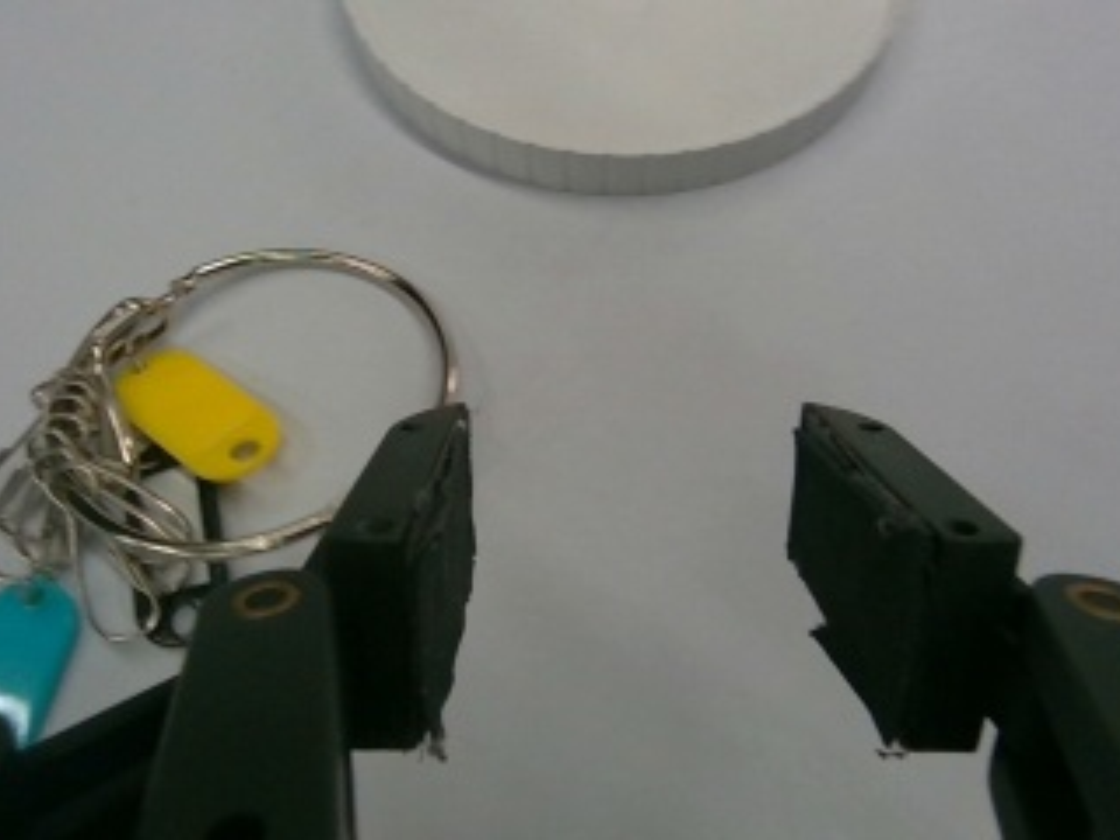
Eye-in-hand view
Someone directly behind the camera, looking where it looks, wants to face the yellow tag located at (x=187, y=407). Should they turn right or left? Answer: Left
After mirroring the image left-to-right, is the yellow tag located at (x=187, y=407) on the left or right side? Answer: Right
